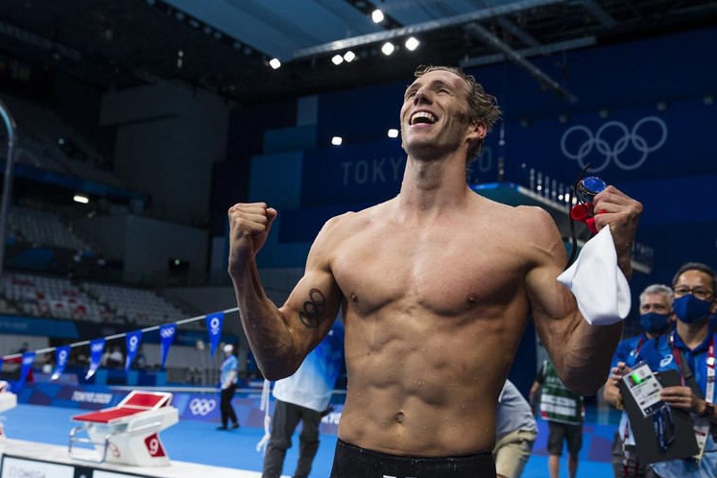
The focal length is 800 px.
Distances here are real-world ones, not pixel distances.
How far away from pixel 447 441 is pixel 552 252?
555 millimetres

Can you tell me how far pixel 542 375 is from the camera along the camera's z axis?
28.5ft

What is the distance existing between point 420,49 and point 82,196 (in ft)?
50.0

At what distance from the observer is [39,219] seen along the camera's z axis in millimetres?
29241

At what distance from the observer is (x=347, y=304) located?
2.26 metres

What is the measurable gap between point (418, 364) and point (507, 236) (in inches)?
16.1

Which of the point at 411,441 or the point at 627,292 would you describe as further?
the point at 411,441

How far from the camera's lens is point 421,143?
7.26 ft

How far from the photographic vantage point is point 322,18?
21.1m

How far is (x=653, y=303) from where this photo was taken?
4.36 meters

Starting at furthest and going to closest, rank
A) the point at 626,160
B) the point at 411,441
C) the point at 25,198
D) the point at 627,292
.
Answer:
the point at 25,198 → the point at 626,160 → the point at 411,441 → the point at 627,292

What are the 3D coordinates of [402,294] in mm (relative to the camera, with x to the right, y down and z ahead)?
(116, 144, 2102)

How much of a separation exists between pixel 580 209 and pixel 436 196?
0.47 meters

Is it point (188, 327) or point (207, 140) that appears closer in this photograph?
point (188, 327)

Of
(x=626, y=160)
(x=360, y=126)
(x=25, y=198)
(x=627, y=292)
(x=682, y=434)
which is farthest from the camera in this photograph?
(x=25, y=198)

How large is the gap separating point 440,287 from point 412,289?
8 centimetres

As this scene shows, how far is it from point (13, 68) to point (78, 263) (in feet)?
27.1

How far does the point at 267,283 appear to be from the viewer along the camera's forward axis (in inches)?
717

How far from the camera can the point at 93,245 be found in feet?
98.3

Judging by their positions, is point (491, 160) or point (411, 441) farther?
point (491, 160)

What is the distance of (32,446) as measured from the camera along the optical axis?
9151mm

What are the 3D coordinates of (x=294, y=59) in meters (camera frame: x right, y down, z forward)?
(-1.78, -4.98, 22.18)

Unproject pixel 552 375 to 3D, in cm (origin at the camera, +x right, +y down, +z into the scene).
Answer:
(201, 142, 833)
